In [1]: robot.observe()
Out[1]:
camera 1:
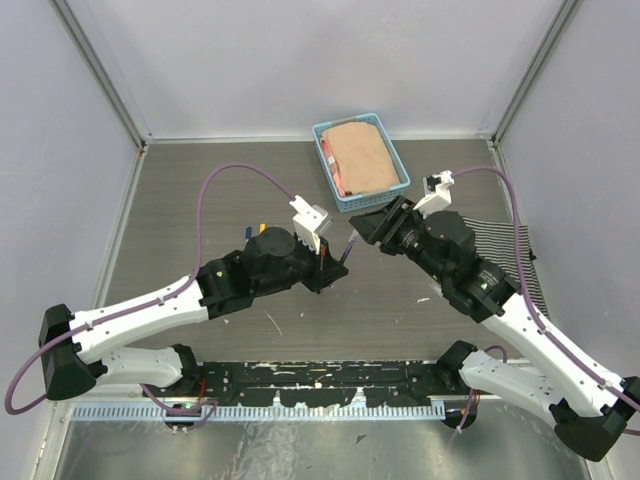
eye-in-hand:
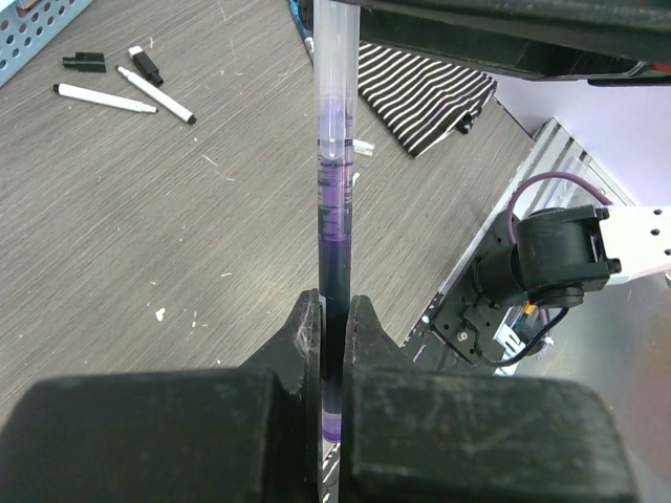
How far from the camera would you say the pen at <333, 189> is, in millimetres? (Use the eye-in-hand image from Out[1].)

110mm, roughly.

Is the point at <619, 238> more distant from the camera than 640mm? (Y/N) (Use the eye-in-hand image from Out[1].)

N

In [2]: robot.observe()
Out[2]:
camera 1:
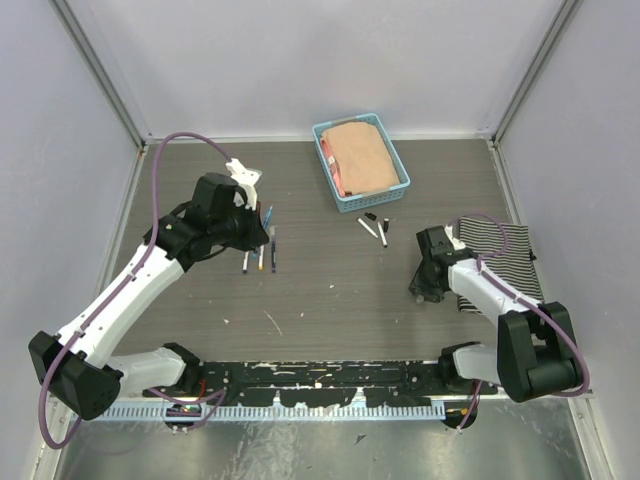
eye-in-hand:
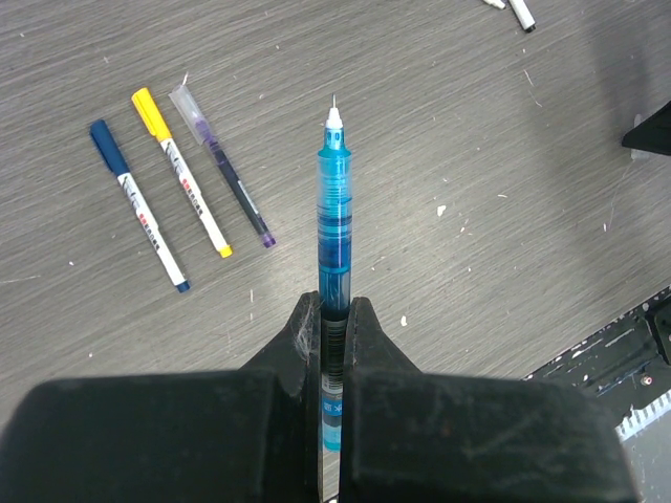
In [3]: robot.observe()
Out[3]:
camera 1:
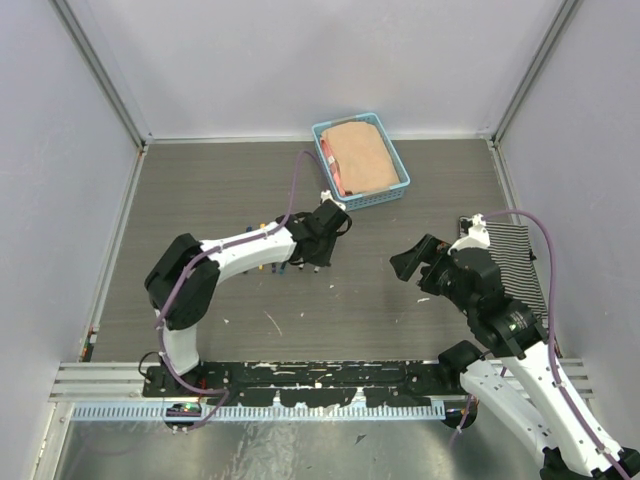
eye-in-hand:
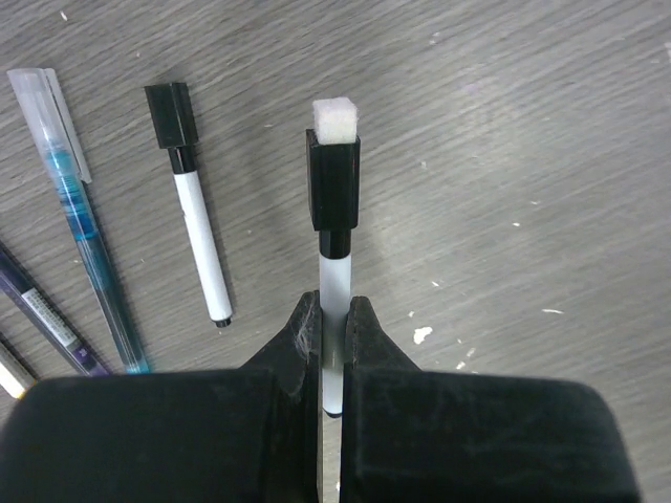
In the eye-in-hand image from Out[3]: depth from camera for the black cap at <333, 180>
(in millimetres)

It's roughly 97mm from the lens.

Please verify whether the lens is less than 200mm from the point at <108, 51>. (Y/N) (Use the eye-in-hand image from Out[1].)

N

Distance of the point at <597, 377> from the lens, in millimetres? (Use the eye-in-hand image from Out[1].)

Its depth is about 509mm.

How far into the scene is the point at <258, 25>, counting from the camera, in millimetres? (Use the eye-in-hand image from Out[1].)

Estimated at 463mm.

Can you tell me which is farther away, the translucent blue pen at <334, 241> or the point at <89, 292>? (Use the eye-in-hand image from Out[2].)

I think the point at <89, 292>.

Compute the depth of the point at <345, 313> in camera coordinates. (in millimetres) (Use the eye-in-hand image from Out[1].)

125mm or so.

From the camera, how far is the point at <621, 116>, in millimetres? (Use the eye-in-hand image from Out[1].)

Roughly 566mm.

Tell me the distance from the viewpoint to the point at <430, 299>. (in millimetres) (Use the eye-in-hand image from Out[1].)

About 450mm.

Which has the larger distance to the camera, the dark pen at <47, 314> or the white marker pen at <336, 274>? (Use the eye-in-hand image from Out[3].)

The dark pen, by depth.

